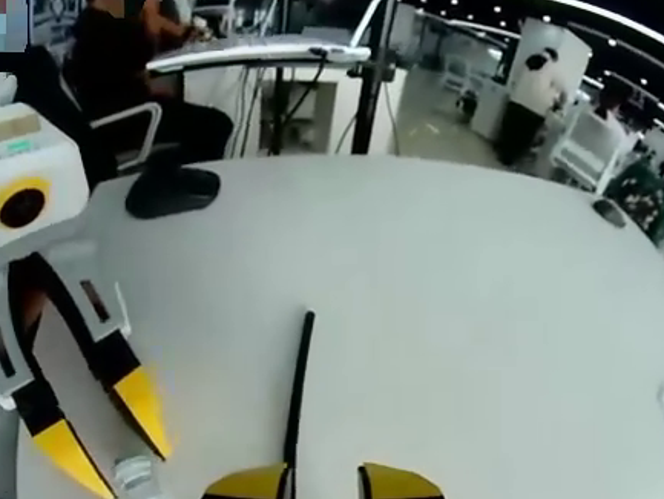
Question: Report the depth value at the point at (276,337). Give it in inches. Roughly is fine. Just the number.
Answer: 8

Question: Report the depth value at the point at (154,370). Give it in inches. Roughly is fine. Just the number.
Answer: 7

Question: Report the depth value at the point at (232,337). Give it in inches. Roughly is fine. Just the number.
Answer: 8

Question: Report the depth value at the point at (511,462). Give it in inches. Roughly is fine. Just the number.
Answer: 6

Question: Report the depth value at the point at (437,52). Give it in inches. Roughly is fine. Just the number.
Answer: 155

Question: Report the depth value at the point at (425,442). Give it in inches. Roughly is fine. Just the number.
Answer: 6

